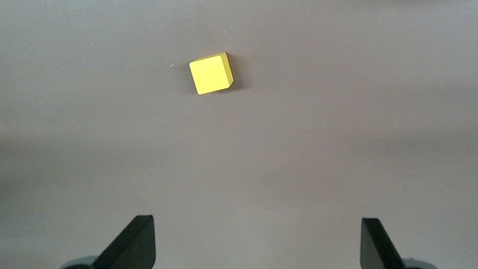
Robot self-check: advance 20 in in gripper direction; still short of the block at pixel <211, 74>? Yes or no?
no
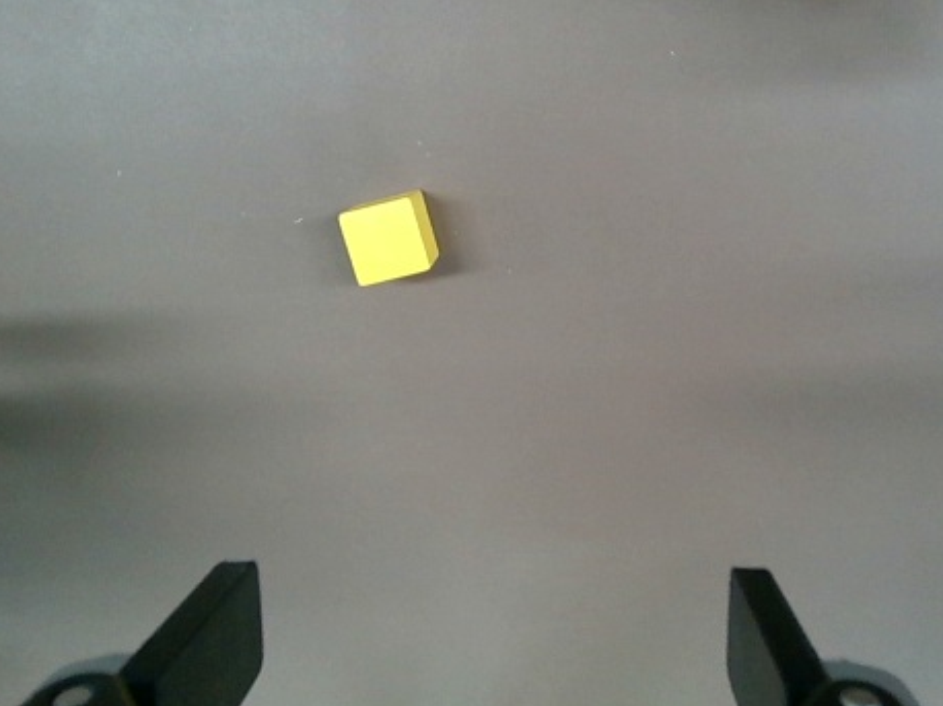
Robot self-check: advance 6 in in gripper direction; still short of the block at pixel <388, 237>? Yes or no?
yes
